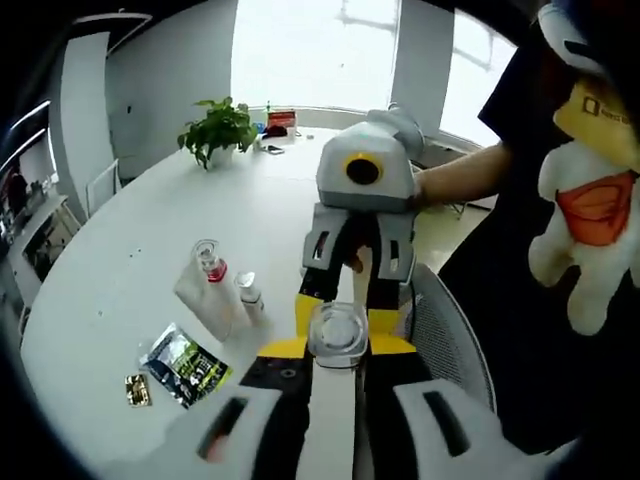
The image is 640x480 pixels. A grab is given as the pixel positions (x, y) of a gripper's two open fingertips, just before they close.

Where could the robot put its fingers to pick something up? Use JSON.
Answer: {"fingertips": [[232, 297], [264, 288]]}

